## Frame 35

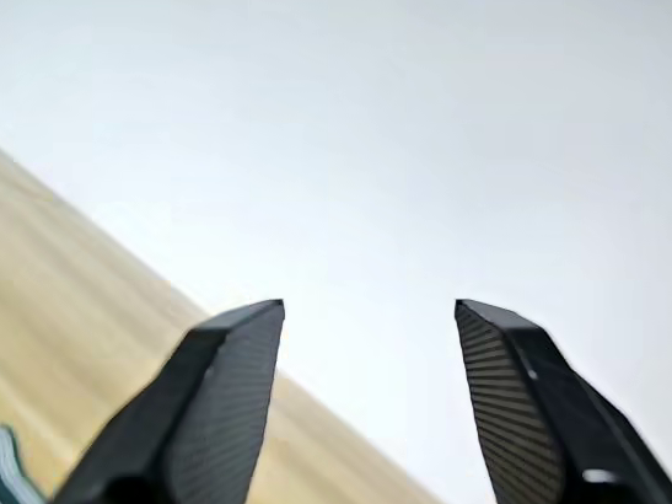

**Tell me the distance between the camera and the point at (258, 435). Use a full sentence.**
The camera is separated from the point at (258, 435) by 8.5cm.

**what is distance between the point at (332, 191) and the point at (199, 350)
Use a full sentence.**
Measured in 3D, the distance from the point at (332, 191) to the point at (199, 350) is 47.1cm.

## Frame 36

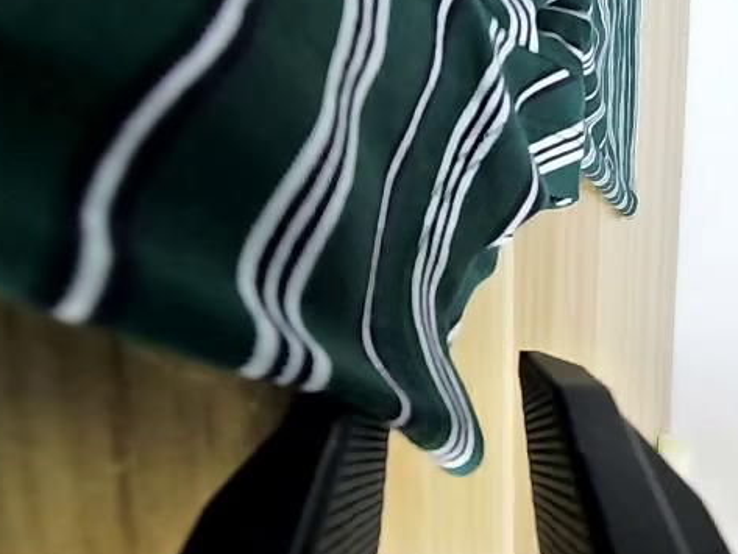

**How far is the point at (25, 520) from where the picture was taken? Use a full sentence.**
In camera coordinates, the point at (25, 520) has a depth of 6.6cm.

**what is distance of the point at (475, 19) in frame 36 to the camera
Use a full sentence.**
The point at (475, 19) in frame 36 sits 11.0cm from the camera.

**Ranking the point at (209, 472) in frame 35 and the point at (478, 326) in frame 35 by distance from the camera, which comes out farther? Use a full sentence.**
From the camera's viewpoint, the farther of the point at (209, 472) in frame 35 and the point at (478, 326) in frame 35 is the point at (478, 326) in frame 35.

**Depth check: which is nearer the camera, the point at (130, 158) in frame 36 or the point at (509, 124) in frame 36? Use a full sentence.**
Of the point at (130, 158) in frame 36 and the point at (509, 124) in frame 36, the lower depth value goes to the point at (130, 158) in frame 36.

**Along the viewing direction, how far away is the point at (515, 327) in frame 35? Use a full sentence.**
The camera sees the point at (515, 327) in frame 35 at a depth of 7.1cm.

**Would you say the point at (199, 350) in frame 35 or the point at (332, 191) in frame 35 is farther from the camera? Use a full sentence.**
Of the point at (199, 350) in frame 35 and the point at (332, 191) in frame 35, the more distant from the viewpoint is the point at (332, 191) in frame 35.

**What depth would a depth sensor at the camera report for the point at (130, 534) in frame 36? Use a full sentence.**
From the lens, the point at (130, 534) in frame 36 is about 7.5cm away.

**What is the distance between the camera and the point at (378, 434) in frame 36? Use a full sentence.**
The distance from the camera to the point at (378, 434) in frame 36 comes out to 8.0cm.

